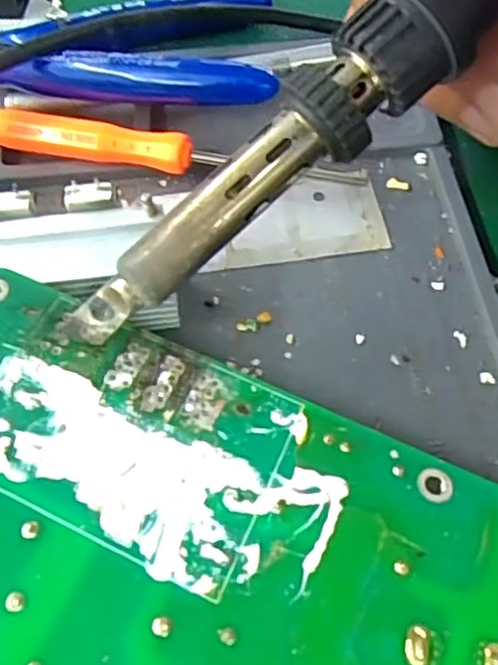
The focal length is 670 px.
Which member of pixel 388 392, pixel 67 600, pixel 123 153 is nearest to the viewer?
pixel 67 600

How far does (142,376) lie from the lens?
0.127 metres

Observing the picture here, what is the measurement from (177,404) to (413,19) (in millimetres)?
80

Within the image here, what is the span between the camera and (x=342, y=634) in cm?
10.7

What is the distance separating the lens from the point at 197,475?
11.7 cm

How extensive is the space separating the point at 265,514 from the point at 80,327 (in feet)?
0.160

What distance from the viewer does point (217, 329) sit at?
169mm

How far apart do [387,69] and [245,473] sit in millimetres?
75

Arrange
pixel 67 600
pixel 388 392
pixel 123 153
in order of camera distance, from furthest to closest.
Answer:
pixel 123 153
pixel 388 392
pixel 67 600

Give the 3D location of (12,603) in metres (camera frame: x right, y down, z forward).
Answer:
(-0.037, 0.042, 0.105)

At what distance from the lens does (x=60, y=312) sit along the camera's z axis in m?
0.132

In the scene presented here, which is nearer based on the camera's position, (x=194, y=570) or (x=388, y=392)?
(x=194, y=570)

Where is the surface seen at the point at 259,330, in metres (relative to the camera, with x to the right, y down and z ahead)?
(0.003, 0.000, 0.169)

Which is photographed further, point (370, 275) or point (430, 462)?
point (370, 275)

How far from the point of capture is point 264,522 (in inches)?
4.50

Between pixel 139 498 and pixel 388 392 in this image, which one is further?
pixel 388 392

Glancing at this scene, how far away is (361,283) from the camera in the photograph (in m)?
0.176

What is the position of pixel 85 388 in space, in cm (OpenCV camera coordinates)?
(-3.0, 1.0, 12.3)

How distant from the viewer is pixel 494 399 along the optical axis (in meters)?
0.160

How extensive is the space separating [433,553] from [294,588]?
24 mm

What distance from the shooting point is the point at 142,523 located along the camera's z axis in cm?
11.2

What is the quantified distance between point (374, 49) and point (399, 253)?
7.4 cm

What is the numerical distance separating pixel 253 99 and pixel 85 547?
119 millimetres
